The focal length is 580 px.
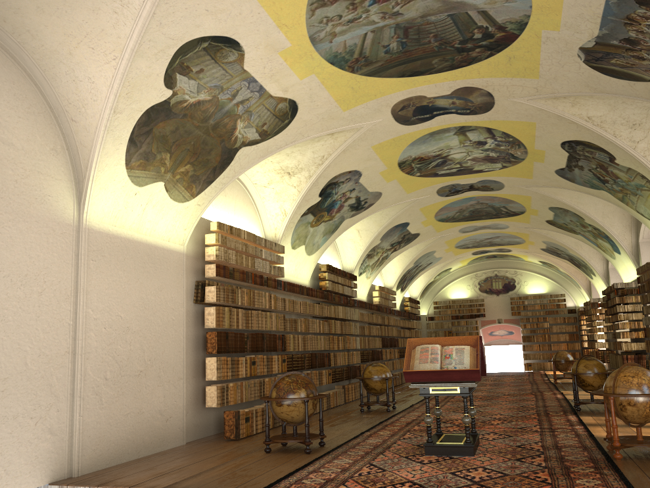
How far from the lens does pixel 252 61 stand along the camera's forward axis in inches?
412

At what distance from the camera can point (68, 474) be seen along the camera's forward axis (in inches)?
358

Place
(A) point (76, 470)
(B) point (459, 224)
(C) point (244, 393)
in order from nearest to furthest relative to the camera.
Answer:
(A) point (76, 470) < (C) point (244, 393) < (B) point (459, 224)

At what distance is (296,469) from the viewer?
29.3ft

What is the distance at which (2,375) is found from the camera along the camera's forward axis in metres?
8.13

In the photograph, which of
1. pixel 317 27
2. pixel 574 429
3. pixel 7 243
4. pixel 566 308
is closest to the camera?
pixel 7 243

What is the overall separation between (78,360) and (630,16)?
33.6 feet

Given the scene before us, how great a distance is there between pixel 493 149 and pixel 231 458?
1154cm

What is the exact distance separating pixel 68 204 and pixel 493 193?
16.5m

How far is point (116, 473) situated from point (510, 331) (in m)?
34.5

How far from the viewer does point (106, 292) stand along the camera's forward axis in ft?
33.5

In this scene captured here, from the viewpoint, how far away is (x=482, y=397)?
64.9 feet

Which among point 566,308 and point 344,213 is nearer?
point 344,213

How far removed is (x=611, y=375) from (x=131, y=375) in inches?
325

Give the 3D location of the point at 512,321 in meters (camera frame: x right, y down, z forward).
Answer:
(12.54, 5.15, 38.73)

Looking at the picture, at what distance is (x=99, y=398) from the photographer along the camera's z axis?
9793mm

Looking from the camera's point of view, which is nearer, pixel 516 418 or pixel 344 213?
pixel 516 418

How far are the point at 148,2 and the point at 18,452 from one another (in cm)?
664

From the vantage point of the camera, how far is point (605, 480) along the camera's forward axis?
7443 mm

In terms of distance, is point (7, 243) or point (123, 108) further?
point (123, 108)

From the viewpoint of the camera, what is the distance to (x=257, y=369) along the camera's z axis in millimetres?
14396

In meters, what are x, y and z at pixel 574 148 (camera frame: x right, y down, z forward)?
(6.59, -2.52, 15.40)

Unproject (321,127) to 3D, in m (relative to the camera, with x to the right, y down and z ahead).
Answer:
(-0.08, -2.73, 13.72)
